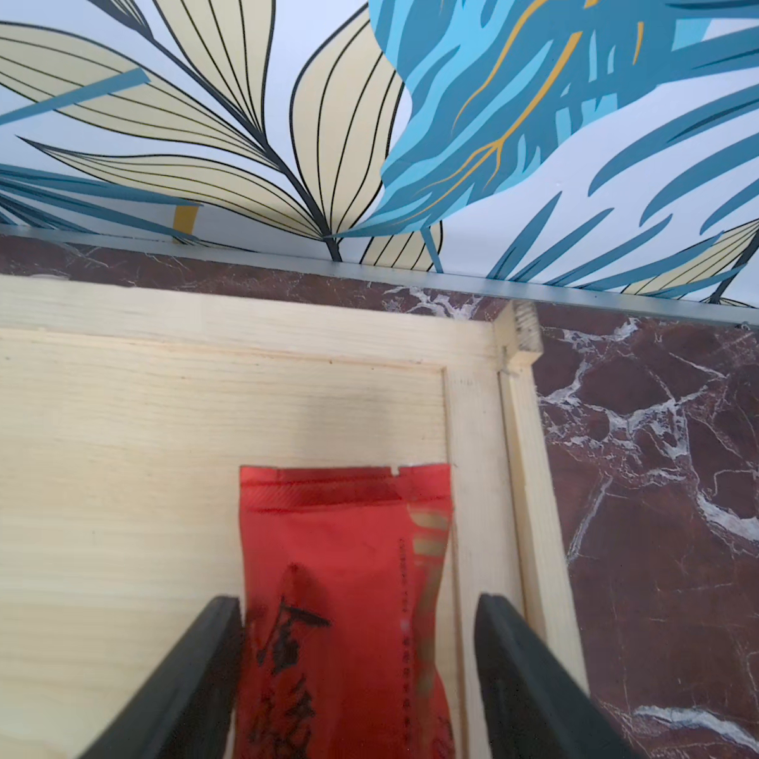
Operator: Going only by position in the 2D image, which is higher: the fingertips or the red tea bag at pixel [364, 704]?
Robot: the fingertips
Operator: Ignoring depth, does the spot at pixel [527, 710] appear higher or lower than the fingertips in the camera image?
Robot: lower
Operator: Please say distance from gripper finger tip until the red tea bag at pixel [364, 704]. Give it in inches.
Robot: 0.6 inches
